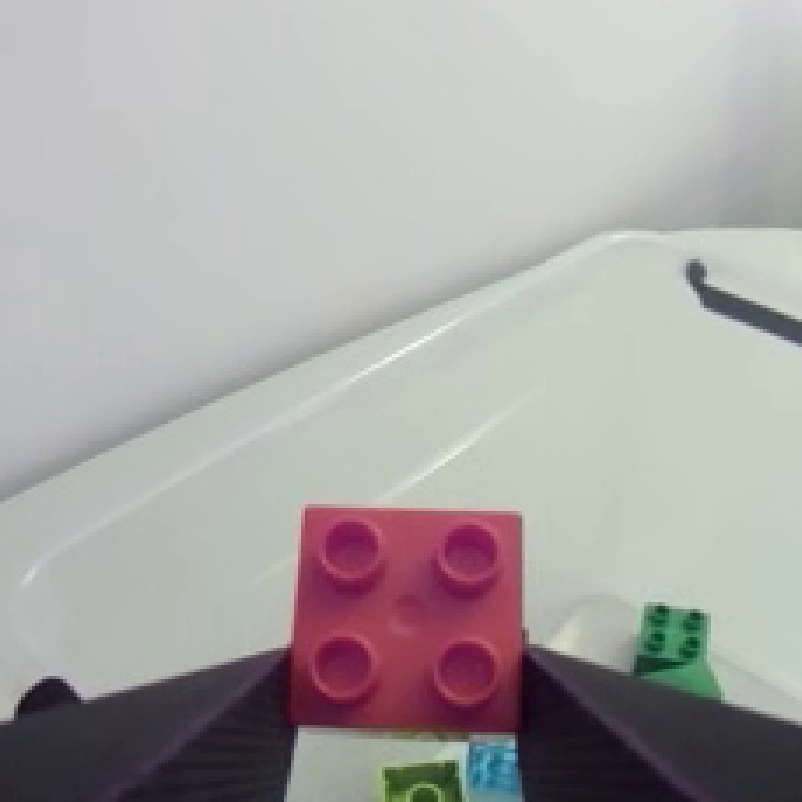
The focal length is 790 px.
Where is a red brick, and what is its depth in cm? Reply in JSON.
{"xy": [408, 618], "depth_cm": 10.4}
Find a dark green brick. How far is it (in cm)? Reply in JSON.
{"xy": [677, 635], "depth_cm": 33.5}
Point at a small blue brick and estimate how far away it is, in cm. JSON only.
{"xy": [492, 772], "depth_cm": 29.7}
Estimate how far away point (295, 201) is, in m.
0.52
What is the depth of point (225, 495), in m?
0.20
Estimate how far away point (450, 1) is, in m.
0.52
